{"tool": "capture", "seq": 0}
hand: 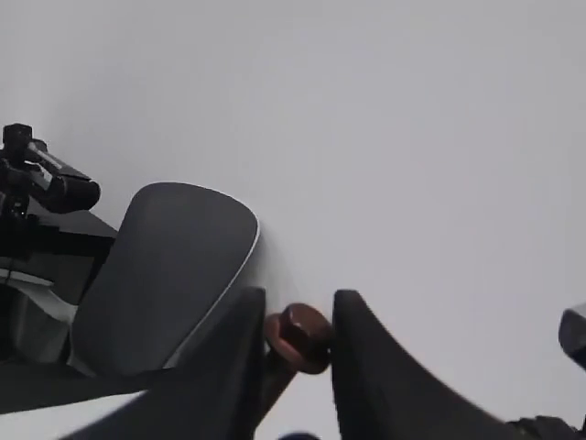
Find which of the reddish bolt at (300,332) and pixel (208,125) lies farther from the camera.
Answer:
pixel (208,125)
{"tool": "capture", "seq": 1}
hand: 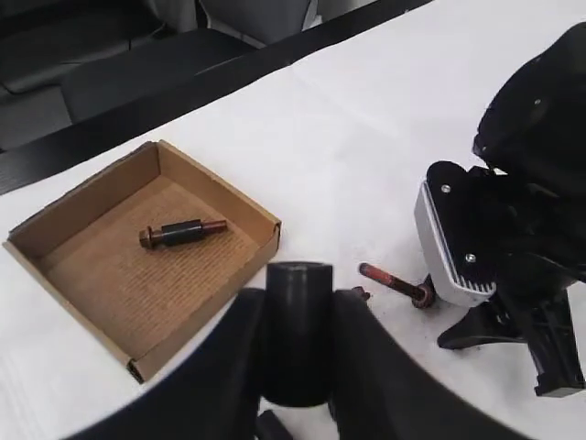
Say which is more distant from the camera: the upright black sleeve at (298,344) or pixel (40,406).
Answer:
pixel (40,406)
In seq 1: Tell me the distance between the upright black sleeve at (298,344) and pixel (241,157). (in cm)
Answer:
37
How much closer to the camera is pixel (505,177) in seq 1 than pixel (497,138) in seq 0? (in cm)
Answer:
50
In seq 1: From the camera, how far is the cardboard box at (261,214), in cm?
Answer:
37
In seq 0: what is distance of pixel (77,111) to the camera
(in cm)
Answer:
156
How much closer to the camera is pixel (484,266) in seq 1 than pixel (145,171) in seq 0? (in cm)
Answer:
110
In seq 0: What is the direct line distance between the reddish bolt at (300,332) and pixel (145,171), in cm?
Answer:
129
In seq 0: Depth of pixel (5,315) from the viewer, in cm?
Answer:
191
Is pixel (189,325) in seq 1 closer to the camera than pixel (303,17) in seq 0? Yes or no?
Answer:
yes
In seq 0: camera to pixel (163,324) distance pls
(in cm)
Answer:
99
